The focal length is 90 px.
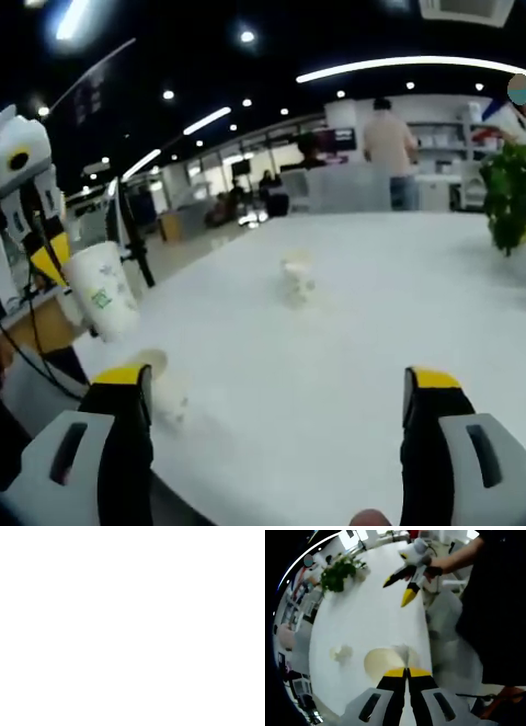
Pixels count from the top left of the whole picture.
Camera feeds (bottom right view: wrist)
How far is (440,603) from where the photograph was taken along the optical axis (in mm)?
293

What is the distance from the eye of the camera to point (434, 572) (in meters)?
0.201

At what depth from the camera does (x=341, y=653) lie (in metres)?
0.319

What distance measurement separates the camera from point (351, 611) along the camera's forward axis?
18.69 inches

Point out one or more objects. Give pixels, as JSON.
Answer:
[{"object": "white paper cup", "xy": [383, 661]}]

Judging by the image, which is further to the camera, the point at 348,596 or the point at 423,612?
the point at 348,596

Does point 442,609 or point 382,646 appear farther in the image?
point 382,646

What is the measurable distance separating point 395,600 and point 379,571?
39.4cm

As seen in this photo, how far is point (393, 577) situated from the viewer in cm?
25.9

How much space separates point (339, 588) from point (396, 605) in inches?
20.14

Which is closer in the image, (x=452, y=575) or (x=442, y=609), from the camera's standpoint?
(x=442, y=609)

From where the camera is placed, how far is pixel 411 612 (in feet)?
1.298

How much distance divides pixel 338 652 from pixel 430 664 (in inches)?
16.12

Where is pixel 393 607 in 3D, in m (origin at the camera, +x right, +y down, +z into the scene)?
(-0.059, -0.116, 0.423)

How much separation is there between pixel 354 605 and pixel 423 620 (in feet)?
1.459

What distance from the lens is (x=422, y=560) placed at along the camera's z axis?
0.561ft

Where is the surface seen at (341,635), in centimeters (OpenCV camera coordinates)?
(-39.2, 3.1, 43.1)

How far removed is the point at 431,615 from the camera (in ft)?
1.167
